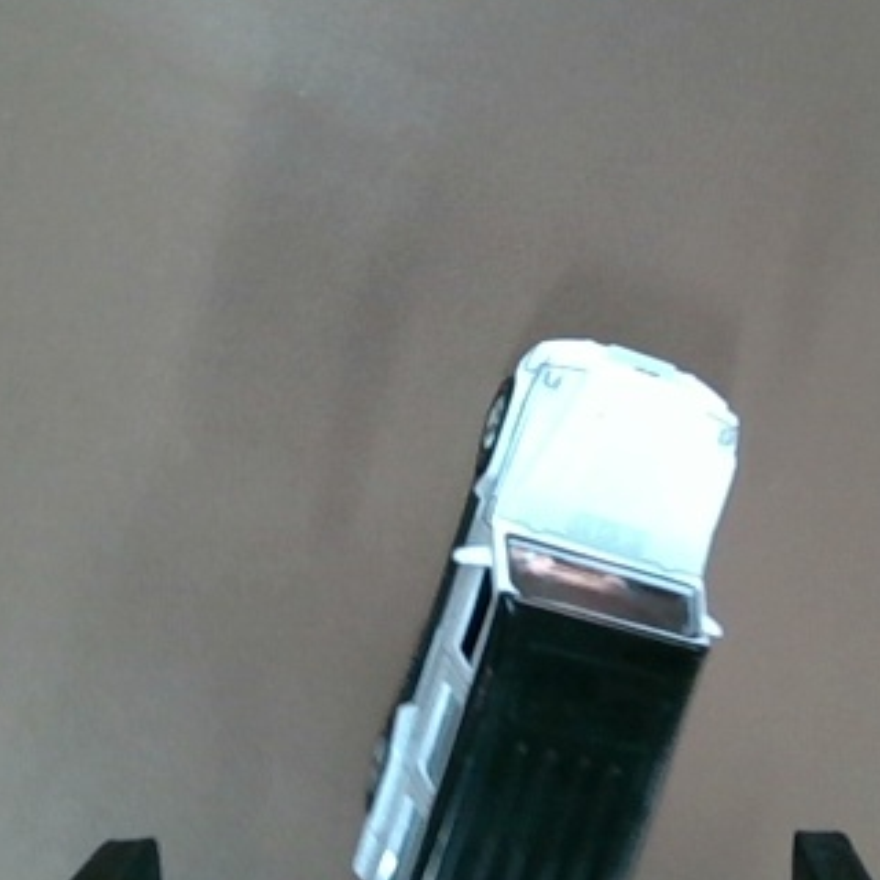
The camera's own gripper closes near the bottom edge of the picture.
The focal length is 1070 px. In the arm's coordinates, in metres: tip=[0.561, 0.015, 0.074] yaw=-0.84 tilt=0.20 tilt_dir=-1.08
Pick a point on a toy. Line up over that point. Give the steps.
Toy: pixel (556, 680)
Where the gripper would land: (457, 759)
Offset right in the picture ~ 0.019 m
Offset up in the picture ~ 0.014 m
Picture right, in the arm's axes = (cos(yaw), sin(yaw)) = (cos(-0.84), sin(-0.84)) = (0.667, -0.745)
Picture up, in the arm's axes = (-sin(yaw), cos(yaw)) = (0.745, 0.667)
Move = offset right * picture right + offset up * picture up = 0.019 * (0.667, -0.745) + 0.014 * (0.745, 0.667) = (0.023, -0.005) m
Goal = tip + move = (0.561, 0.015) + (0.023, -0.005) = (0.584, 0.010) m
Distance to move = sqrt(0.023**2 + (-0.005)**2) = 0.024 m
Already lined up (within 0.02 m)? 0.024 >= 0.02, so no
